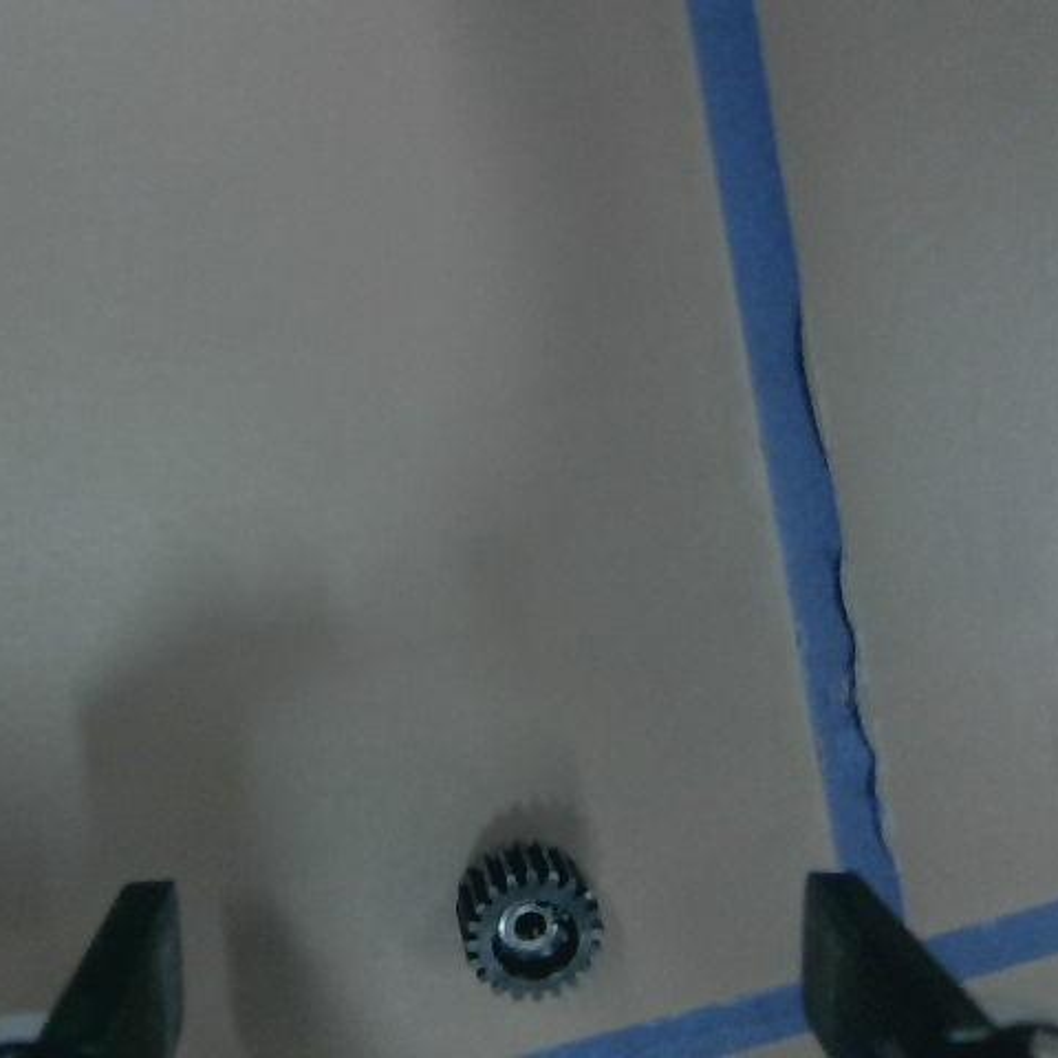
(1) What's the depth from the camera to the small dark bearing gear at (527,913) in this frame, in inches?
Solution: Looks like 6.3in.
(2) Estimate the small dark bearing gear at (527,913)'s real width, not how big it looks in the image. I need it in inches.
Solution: Best guess: 0.8in.
